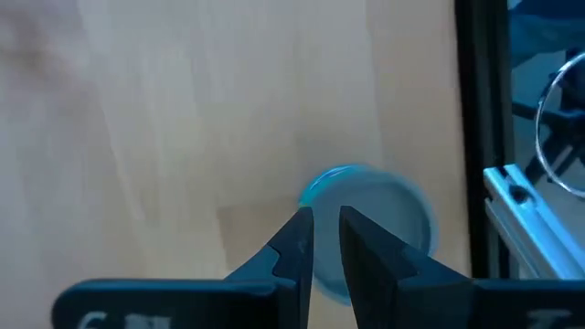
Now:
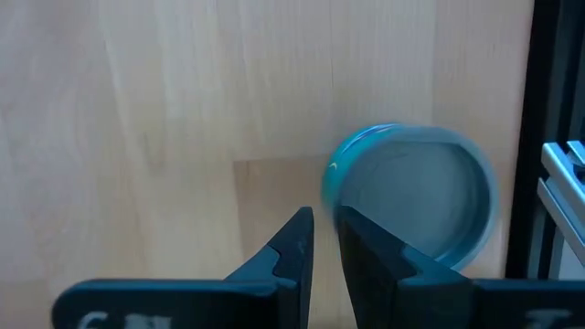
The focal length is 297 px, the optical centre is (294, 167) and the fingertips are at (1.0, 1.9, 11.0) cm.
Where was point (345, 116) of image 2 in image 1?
[307, 162]
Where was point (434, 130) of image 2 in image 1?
[383, 173]
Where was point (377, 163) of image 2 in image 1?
[337, 200]
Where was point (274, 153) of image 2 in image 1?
[250, 199]
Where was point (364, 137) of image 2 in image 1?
[324, 180]
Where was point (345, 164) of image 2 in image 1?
[310, 200]
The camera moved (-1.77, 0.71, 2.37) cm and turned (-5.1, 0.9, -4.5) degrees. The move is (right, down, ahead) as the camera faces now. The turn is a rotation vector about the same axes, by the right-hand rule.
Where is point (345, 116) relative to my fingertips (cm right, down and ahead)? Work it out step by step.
In image 1: (307, 162)
Lens distortion: small
Corrected for the turn = (307, 162) rotated by (5.1, -0.9, 4.5) degrees = (304, 136)
Parallax in x = 304 - 345 = -41 px
Pixels from centre = 304 - 294 = 10 px
Depth = (focal length * move right - pixels from centre * move ahead) / parallax = (297 * (-1.77) - 10 * 2.37) / (-41) = (-525.69 - 23.7) / (-41) = -549.39 / (-41) = 13.4 cm
Right of the camera = (x - centre x) * depth / focal length = (345 - 294) * 13.4 / 297 = 2.3 cm
Down from the camera = (y - centre y) * depth / focal length = (116 - 167) * 13.4 / 297 = -2.3 cm
From the fingertips = (right, down, depth) - fingertips = (2.3, -2.3, 13.4) - (1.0, 1.9, 11.0) = (1.3, -4.2, 2.4) cm
Would closing now pinch that exact spot? no
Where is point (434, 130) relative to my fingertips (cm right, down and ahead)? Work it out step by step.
In image 1: (383, 173)
Lens distortion: small
Corrected for the turn = (383, 173) rotated by (5.1, -0.9, 4.5) degrees = (378, 153)
Parallax in x = 378 - 434 = -56 px
Pixels from centre = 378 - 294 = 84 px
Depth = (focal length * move right - pixels from centre * move ahead) / parallax = (297 * (-1.77) - 84 * 2.37) / (-56) = (-525.69 - 199.08) / (-56) = -724.77 / (-56) = 12.9 cm
Right of the camera = (x - centre x) * depth / focal length = (434 - 294) * 12.9 / 297 = 6.1 cm
Down from the camera = (y - centre y) * depth / focal length = (130 - 167) * 12.9 / 297 = -1.6 cm
From the fingertips = (right, down, depth) - fingertips = (6.1, -1.6, 12.9) - (1.0, 1.9, 11.0) = (5.1, -3.5, 1.9) cm
Would closing now pinch that exact spot? no
